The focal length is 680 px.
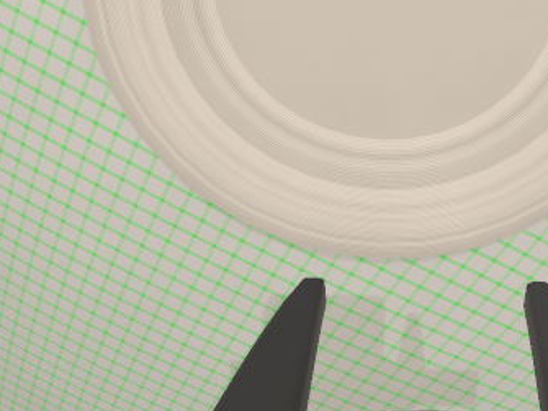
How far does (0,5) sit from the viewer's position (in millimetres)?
312

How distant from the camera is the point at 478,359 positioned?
0.381 metres

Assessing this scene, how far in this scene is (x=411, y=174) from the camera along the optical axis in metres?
0.310

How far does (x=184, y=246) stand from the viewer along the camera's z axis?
371mm

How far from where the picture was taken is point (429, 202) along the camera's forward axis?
311 mm

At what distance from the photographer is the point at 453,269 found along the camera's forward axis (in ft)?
1.140

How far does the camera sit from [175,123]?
309 millimetres
